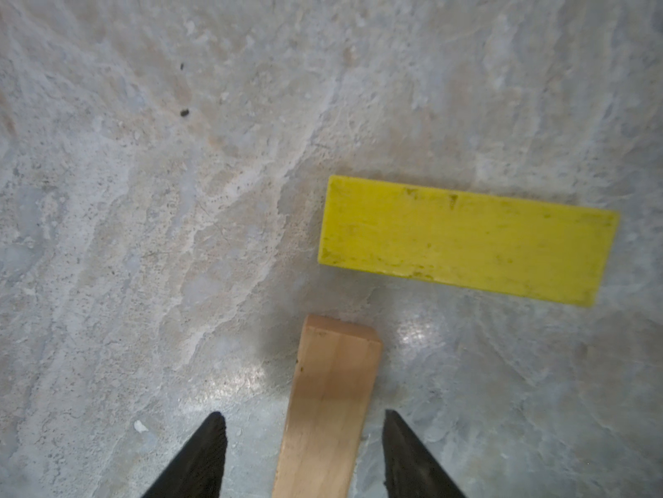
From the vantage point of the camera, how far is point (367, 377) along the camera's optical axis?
0.104m

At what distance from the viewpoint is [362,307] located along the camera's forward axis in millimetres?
117

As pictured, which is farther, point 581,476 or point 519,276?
point 581,476

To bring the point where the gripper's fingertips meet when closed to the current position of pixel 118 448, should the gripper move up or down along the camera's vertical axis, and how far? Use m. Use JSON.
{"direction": "down", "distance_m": 0.039}

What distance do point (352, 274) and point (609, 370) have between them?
0.345ft

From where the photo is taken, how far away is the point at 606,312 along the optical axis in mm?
117

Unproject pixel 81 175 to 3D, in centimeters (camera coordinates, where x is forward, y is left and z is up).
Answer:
(11.2, 11.1, 3.0)

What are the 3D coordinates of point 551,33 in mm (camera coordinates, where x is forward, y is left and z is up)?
(108, -73, 68)

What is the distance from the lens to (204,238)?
0.114m

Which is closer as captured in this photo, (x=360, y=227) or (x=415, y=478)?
(x=415, y=478)

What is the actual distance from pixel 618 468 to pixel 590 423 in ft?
0.073

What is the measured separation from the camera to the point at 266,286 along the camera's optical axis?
0.116m

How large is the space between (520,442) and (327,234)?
0.379ft

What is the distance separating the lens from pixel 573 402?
0.121 m

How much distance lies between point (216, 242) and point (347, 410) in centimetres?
8.2

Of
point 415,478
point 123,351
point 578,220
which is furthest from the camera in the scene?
point 123,351

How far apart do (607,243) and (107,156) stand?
0.187 m

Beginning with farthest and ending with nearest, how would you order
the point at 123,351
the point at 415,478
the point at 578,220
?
the point at 123,351
the point at 578,220
the point at 415,478

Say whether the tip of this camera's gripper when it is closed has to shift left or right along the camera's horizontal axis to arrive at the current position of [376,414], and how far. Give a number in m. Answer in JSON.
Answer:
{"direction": "right", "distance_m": 0.030}

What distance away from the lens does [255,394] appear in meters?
0.121

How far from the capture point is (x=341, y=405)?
106 mm

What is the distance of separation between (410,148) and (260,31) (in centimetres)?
7.0

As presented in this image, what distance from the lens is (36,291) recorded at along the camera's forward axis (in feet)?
0.385

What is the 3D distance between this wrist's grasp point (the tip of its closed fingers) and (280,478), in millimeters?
38

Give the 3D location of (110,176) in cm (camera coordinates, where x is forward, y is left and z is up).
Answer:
(11.2, 9.6, 2.9)

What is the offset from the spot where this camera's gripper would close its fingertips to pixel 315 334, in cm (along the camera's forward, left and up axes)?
(1.1, -0.4, 2.5)

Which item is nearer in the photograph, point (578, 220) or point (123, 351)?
point (578, 220)
